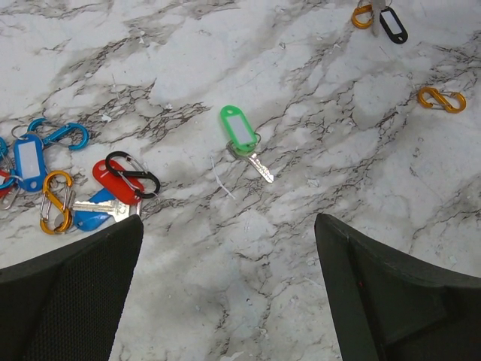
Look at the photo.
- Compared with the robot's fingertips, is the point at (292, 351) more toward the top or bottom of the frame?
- Bottom
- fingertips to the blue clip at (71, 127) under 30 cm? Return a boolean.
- True
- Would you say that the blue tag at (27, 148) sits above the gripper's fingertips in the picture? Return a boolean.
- True
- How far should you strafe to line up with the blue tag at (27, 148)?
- Left: 16.9 cm
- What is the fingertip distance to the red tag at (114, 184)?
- ~13.1 cm
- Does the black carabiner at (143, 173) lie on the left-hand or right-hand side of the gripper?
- Left
